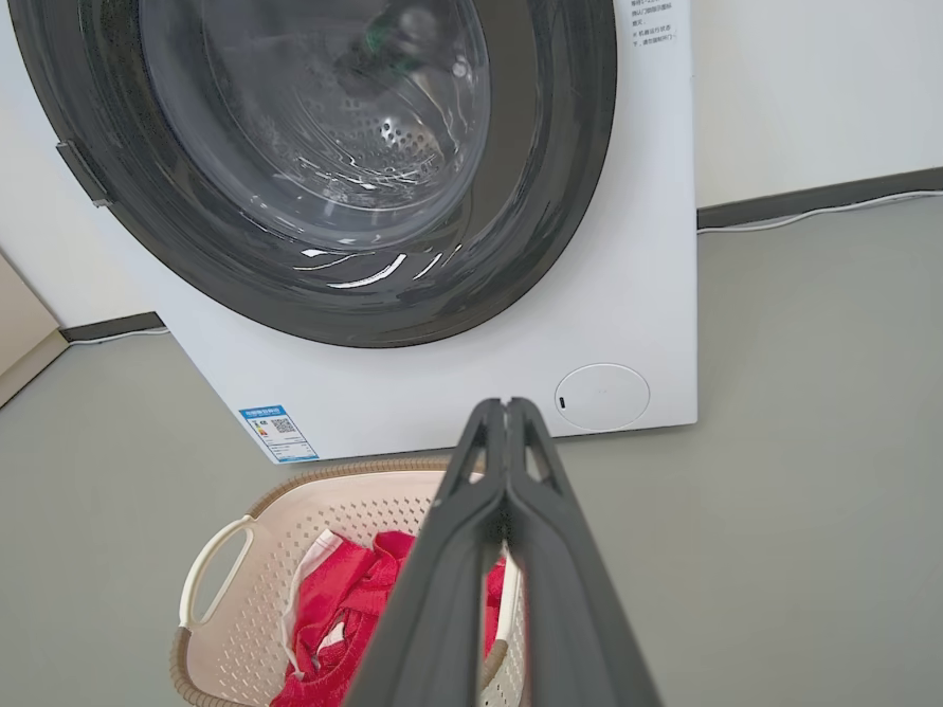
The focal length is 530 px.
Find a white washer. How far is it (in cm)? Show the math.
Pixel: (373, 123)
Endpoints: (97, 203), (693, 203)
Size in the image = 693 - 97 = 596 px
Real size ≈ 57.8 cm
Depth = focal length * real size / size in the image = 530 * 57.8 / 596 = 51.4 cm
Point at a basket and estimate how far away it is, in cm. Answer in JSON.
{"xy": [358, 499], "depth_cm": 59.2}
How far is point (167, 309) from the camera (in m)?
0.631
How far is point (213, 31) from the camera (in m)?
0.461
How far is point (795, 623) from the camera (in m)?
0.451
